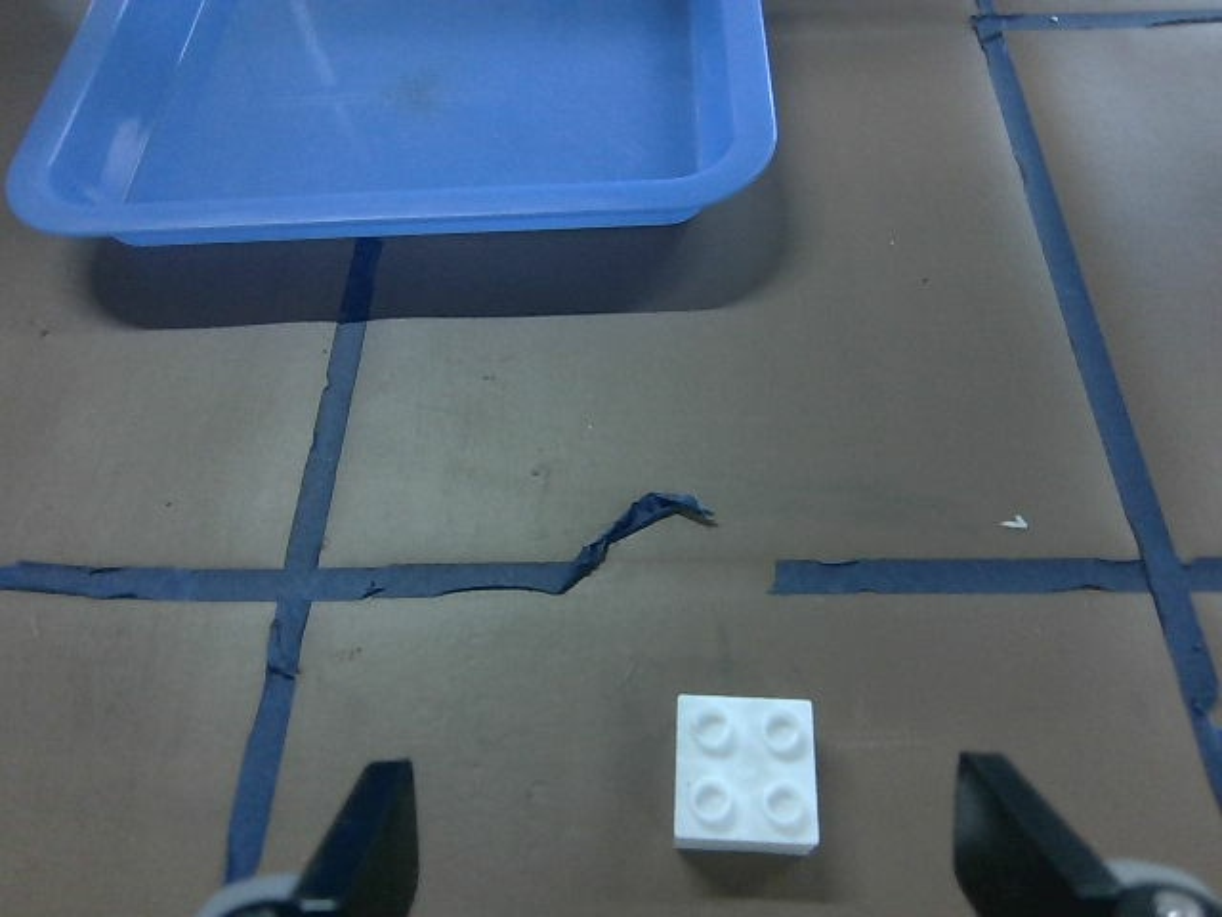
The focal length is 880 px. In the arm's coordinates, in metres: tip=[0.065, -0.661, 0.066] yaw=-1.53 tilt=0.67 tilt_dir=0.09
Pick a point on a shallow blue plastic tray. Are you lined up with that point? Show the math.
Shallow blue plastic tray: at (197, 119)
Spot straight below the gripper: (680, 828)
Gap right in the picture ≈ -0.180 m
Gap up in the picture ≈ 0.276 m
Picture right, in the arm's axes = (cos(yaw), sin(yaw)) = (cos(-1.53), sin(-1.53)) = (0.041, -0.999)
Picture up, in the arm's axes = (-sin(yaw), cos(yaw)) = (0.999, 0.041)
Move = gap right * picture right + gap up * picture up = -0.180 * (0.041, -0.999) + 0.276 * (0.999, 0.041) = (0.268, 0.191) m
Target = tip + move = (0.065, -0.661) + (0.268, 0.191) = (0.333, -0.470) m
Distance to move = sqrt(0.268^2 + 0.191^2) = 0.329 m
Lined up (within 0.02 m)? 0.329 >= 0.02, so no
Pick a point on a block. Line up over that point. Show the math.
Block: at (745, 749)
Spot straight below the gripper: (680, 828)
Gap right in the picture ≈ 0.016 m
Gap up in the picture ≈ 0.016 m
Picture right, in the arm's axes = (cos(yaw), sin(yaw)) = (cos(-1.53), sin(-1.53)) = (0.041, -0.999)
Picture up, in the arm's axes = (-sin(yaw), cos(yaw)) = (0.999, 0.041)
Move = gap right * picture right + gap up * picture up = 0.016 * (0.041, -0.999) + 0.016 * (0.999, 0.041) = (0.017, -0.015) m
Target = tip + move = (0.065, -0.661) + (0.017, -0.015) = (0.082, -0.676) m
Distance to move = sqrt(0.017^2 + (-0.015)^2) = 0.023 m
Already lined up (within 0.02 m)? 0.023 >= 0.02, so no
